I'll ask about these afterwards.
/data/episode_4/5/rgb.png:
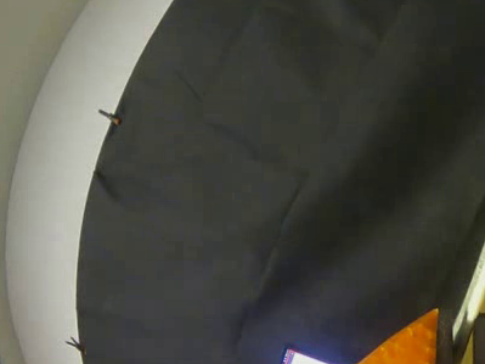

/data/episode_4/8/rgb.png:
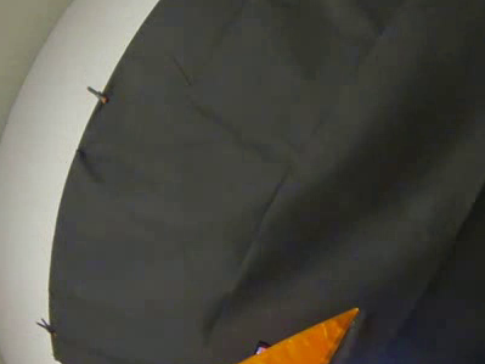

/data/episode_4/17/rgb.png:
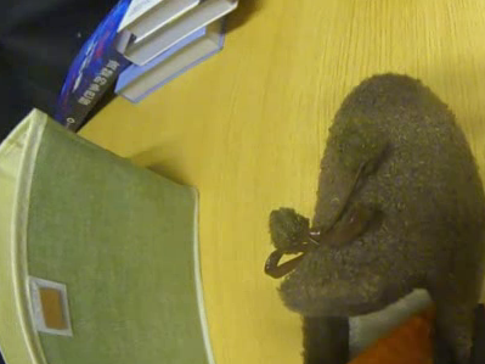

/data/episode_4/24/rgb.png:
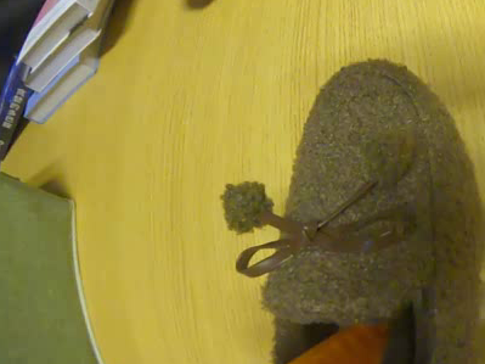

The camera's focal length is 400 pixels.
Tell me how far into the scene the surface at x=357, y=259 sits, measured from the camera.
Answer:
Roughly 0.135 m.
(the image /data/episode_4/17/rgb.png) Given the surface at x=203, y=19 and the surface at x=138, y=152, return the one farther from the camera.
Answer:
The surface at x=138, y=152.
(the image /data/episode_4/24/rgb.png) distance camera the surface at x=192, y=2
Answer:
The depth is 0.403 m.
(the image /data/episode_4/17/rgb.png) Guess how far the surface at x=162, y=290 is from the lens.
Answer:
It's roughly 0.315 m from the lens.
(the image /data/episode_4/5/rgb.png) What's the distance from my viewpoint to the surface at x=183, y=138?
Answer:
That's 1.072 m.
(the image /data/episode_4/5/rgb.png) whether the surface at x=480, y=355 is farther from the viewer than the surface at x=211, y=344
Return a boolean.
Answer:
false
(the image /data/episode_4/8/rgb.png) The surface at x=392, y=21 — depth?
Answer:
Somewhere near 0.828 m.
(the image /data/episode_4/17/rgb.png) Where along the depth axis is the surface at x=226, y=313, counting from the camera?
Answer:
About 0.328 m.
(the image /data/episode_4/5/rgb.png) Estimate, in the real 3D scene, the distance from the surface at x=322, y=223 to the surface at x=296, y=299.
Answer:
My estimate is 0.203 m.
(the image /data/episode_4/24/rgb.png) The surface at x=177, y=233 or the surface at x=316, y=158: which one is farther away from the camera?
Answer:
The surface at x=177, y=233, it's more distant.
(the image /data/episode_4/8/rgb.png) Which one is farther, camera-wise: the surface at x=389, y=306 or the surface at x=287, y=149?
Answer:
The surface at x=287, y=149, it's more distant.
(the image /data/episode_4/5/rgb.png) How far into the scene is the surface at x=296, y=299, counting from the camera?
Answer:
Depth: 0.847 m.
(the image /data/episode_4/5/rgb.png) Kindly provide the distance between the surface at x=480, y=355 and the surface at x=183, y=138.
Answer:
1.021 m or so.
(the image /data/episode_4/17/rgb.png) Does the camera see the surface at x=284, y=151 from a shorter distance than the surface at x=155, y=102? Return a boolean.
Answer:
true
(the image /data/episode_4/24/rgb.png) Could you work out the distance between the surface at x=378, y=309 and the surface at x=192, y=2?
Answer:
Best guess: 0.398 m.
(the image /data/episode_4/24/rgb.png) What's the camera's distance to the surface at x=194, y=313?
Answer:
Roughly 0.288 m.
